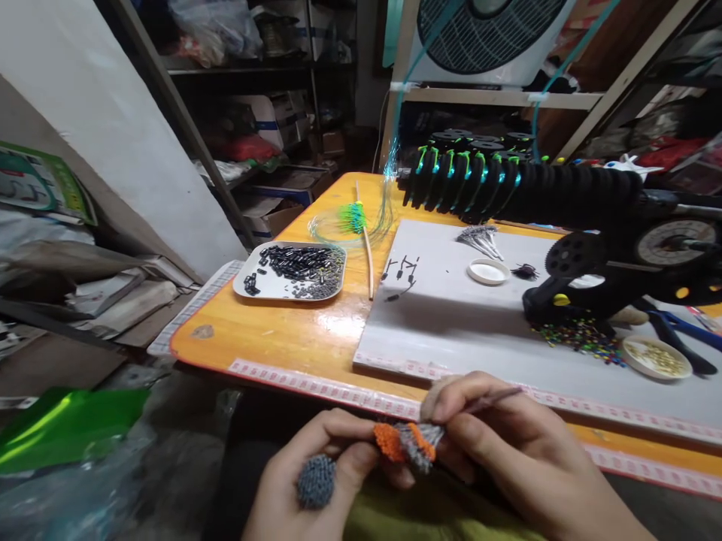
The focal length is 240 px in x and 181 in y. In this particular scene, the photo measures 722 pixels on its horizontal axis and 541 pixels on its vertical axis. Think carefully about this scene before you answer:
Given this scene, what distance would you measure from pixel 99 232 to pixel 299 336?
822mm

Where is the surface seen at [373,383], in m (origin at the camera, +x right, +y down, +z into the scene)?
(0.012, 0.142, 0.231)

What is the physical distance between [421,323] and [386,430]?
14.4 cm

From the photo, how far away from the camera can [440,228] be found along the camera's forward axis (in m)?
0.416

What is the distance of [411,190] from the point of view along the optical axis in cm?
19.1

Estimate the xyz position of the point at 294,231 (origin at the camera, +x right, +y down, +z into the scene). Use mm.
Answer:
(-115, -92, 414)

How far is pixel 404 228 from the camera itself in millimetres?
415

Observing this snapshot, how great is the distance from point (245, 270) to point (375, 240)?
0.214 metres

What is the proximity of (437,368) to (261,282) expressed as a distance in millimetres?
248

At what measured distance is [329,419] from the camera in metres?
0.156

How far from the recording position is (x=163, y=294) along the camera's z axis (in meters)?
0.813

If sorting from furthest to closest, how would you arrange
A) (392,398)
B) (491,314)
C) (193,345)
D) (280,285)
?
1. (280,285)
2. (491,314)
3. (193,345)
4. (392,398)

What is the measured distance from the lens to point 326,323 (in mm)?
278

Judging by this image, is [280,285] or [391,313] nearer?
[391,313]

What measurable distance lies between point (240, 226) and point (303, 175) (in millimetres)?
626

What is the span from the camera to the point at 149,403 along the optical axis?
2.419 feet

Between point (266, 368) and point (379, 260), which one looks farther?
point (379, 260)

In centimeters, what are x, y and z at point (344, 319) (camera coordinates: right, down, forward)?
(-1.9, 7.6, 28.3)

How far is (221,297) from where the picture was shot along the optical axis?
0.984 feet

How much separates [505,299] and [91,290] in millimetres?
961

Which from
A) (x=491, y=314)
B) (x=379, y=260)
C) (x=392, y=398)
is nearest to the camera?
(x=392, y=398)

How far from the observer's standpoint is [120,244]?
71.2 centimetres

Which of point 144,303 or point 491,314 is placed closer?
point 491,314
